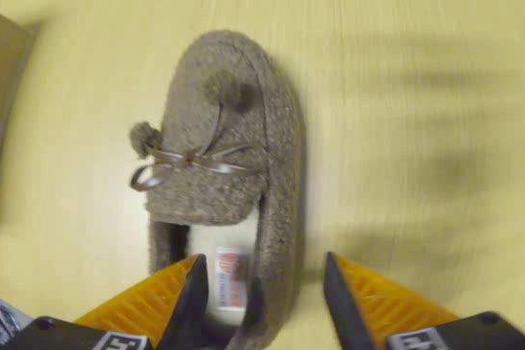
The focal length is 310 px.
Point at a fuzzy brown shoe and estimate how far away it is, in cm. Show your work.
Position in the image: (221, 176)
Endpoints: (147, 202), (297, 199)
Apparent size = √((297 - 147)² + (202 - 199)²) = 150 px
Real size ≈ 8.3 cm
Distance from the camera = focal length × real size / apparent size = 310 × 8.3 / 150 = 17.2 cm
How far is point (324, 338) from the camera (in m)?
0.191
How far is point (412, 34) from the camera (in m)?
0.239
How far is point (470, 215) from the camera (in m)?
0.199
